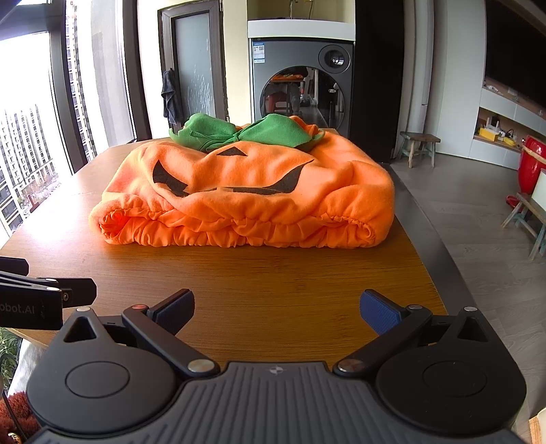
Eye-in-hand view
Let me know the depth of the wooden stool located at (420, 147). (in m)
1.81
How much extra depth does the washing machine located at (300, 82) have over the green collar located at (239, 135) (m)?
0.97
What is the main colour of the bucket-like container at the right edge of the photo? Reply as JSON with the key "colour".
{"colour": "red"}
From the camera, how far is the spot at (306, 29) (m)?
1.18
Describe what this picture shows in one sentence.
An orange pumpkin costume with a green collar lies on a wooden table in front of a black gripper, with a washing machine and stools in the background.
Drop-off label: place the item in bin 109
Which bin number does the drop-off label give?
Bin 109
